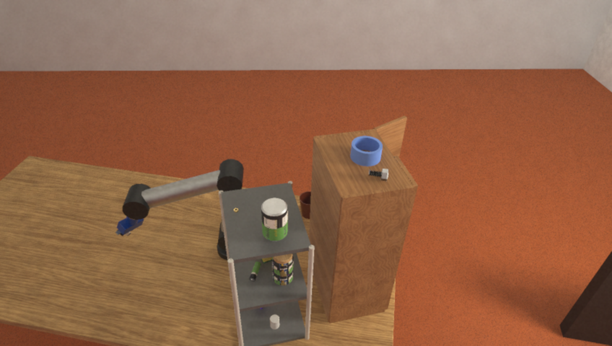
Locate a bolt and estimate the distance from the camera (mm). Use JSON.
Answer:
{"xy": [379, 174], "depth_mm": 1279}

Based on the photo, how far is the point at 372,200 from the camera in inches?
49.48

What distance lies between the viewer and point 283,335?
1559mm

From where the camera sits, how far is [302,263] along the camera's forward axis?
1.833m

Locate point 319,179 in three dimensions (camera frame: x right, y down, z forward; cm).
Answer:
(4.4, 2.0, 145.2)

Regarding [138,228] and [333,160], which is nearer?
[333,160]

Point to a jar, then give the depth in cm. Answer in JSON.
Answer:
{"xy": [282, 269], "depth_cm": 138.2}

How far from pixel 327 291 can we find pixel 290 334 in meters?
0.201

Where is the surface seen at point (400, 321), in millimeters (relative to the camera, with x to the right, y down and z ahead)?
(514, 808, 2370)

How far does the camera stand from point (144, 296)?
5.536ft

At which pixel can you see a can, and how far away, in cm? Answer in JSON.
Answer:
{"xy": [274, 219], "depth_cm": 121.5}

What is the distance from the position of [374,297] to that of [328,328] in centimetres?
20.6

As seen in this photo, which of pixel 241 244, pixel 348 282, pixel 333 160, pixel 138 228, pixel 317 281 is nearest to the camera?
pixel 241 244

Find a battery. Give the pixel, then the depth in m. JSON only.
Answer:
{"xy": [255, 271], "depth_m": 1.457}

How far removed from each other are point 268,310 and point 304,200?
58.1 cm

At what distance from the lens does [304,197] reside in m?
2.041

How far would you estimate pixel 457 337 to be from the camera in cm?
230.5

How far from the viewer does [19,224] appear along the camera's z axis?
196.3 cm

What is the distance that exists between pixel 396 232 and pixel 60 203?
1607mm

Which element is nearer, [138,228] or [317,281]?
[317,281]

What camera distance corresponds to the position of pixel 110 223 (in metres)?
1.981
